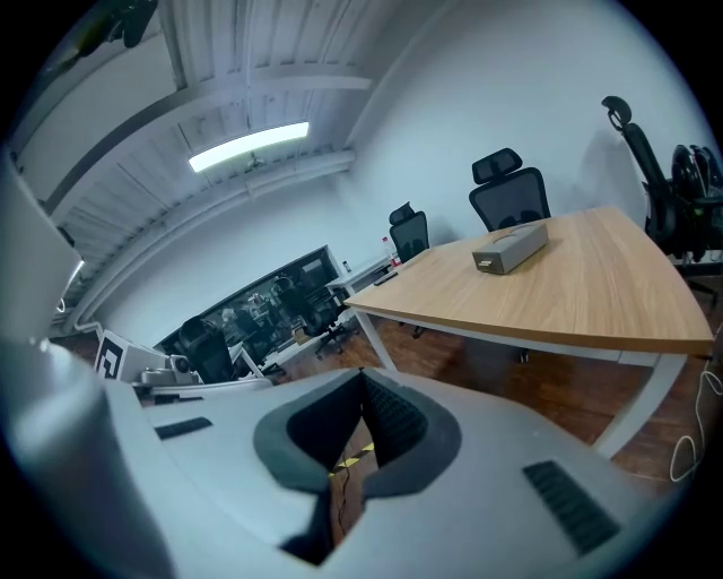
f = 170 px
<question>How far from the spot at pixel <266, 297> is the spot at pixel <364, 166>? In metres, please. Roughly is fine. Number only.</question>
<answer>2.6</answer>
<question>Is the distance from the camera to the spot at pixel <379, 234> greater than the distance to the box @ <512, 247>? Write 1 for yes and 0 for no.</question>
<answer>1</answer>
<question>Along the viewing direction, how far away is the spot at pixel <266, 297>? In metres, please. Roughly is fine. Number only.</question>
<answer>2.6</answer>
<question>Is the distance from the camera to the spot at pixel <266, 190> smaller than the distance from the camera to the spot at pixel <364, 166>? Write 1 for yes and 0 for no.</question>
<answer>1</answer>
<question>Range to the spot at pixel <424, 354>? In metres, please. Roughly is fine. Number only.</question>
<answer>1.3</answer>
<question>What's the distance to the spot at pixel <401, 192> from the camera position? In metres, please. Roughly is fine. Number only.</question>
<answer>2.1</answer>
